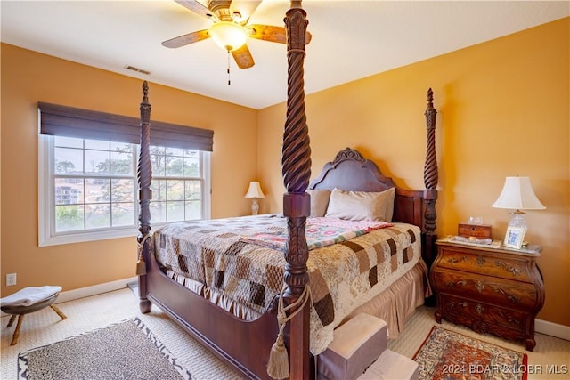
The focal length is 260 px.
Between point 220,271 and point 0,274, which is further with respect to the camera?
point 0,274

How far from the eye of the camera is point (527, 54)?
233 cm

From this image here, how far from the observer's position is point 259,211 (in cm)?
488

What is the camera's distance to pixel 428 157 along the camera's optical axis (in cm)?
272

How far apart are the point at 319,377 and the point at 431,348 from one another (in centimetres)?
123

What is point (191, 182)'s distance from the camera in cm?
402

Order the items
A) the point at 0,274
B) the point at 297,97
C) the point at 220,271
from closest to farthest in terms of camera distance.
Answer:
the point at 297,97 → the point at 220,271 → the point at 0,274

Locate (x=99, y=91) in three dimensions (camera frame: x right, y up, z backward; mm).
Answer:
(-2173, 1157, -3090)

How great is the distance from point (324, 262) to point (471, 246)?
5.19 feet

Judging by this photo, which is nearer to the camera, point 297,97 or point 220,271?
point 297,97

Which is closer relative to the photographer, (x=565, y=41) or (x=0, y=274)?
(x=565, y=41)

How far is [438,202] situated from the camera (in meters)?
2.85

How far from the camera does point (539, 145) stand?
228 centimetres

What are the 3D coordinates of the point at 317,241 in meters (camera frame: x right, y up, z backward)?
(0.21, -0.33, -1.69)

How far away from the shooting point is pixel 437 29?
2342mm

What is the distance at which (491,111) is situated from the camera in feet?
8.23

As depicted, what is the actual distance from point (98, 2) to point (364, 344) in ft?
9.59

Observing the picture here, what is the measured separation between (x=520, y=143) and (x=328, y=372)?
2543 mm

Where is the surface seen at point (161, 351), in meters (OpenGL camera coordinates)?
(-0.93, -1.21, -1.99)

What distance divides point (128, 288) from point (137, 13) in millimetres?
2943

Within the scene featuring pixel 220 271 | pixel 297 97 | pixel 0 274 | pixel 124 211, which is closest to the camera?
pixel 297 97

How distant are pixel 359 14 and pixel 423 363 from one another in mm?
2669

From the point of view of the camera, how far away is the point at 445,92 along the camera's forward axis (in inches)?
109
